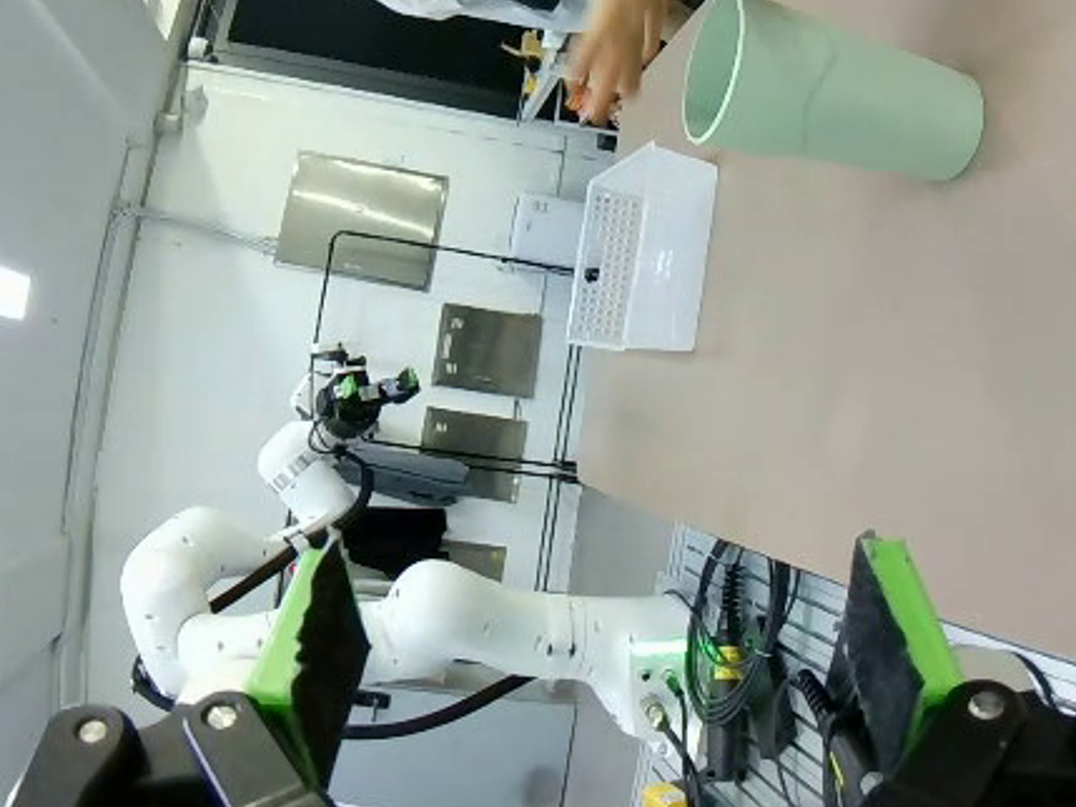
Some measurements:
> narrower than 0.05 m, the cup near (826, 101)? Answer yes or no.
No
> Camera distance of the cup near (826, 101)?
Maybe 0.453 m.
